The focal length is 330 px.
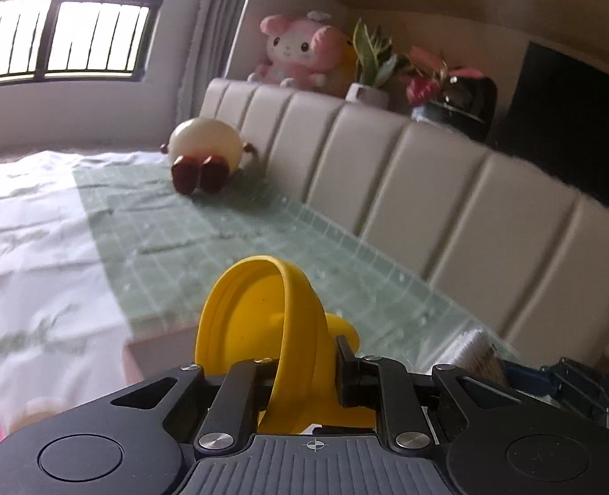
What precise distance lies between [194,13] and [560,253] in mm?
2218

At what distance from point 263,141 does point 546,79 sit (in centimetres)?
91.9

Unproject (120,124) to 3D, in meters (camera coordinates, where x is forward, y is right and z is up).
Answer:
(1.736, -1.136, 0.766)

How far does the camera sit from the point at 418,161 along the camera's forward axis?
0.628 m

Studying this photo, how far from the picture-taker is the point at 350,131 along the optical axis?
0.741 meters

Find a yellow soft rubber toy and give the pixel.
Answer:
(260, 322)

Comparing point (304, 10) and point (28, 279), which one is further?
point (304, 10)

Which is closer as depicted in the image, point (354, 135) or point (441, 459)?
point (441, 459)

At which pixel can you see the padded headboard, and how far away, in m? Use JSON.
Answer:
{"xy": [446, 191], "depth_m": 0.590}

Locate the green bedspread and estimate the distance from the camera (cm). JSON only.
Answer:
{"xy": [269, 237], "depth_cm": 74.1}

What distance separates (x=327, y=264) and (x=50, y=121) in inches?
73.68

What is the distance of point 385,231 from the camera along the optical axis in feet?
2.251

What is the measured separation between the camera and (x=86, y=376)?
29.7 centimetres

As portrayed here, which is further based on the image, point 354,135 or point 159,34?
point 159,34

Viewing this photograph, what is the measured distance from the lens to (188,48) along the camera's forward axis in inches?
68.79

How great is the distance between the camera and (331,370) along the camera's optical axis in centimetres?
11.0

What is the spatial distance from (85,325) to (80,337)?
26 mm

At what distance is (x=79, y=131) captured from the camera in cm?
157.9

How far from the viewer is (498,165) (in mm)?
520

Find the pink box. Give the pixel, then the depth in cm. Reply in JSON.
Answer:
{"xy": [157, 354], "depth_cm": 30.4}

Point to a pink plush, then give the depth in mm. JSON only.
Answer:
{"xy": [300, 52], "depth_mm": 1165}

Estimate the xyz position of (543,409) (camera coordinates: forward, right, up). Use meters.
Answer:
(0.057, 0.057, -0.038)
